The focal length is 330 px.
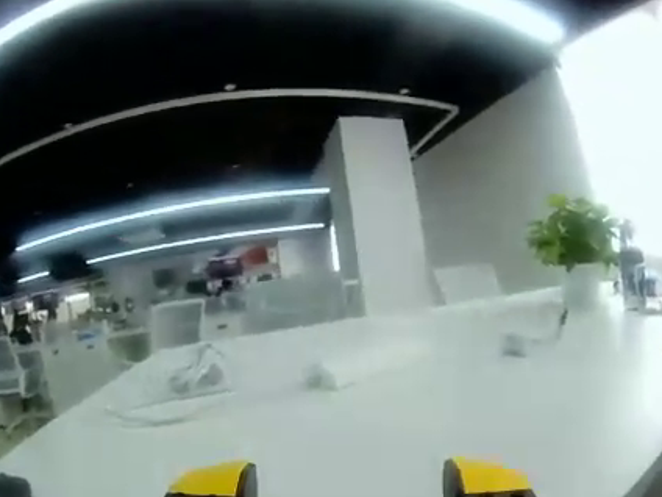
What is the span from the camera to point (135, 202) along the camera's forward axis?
3905 mm

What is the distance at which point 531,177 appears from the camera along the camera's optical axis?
7.677 feet

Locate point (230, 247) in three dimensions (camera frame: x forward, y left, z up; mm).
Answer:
(4376, 1369, 40)

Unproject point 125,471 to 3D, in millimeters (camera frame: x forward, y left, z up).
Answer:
(204, 191, -188)

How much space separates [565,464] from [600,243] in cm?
90.0

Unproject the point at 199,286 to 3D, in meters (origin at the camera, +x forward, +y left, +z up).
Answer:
(4.207, 1.787, -0.467)

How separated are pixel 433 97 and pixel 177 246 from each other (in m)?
3.656

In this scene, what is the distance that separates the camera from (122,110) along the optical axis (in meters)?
2.453

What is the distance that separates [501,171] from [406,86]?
3.778 ft

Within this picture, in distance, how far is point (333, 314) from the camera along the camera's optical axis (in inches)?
56.63

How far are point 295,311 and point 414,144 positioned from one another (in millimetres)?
2764

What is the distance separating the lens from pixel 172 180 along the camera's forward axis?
387.3 centimetres

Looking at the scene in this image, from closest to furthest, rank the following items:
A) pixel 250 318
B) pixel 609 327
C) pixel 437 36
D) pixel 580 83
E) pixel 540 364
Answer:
pixel 540 364, pixel 609 327, pixel 250 318, pixel 580 83, pixel 437 36

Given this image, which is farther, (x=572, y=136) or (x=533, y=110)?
(x=533, y=110)

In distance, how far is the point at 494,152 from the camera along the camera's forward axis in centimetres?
270.0

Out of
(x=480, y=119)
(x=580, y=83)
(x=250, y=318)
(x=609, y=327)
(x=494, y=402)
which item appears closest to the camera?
(x=494, y=402)

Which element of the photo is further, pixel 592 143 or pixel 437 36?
pixel 437 36

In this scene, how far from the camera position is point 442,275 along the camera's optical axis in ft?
5.372

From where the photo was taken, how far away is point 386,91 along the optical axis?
2.844m

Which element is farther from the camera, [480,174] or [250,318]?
[480,174]

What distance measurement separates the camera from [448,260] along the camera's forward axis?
135.60 inches

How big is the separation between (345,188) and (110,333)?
96.75 inches

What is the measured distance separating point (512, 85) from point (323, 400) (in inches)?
119.58
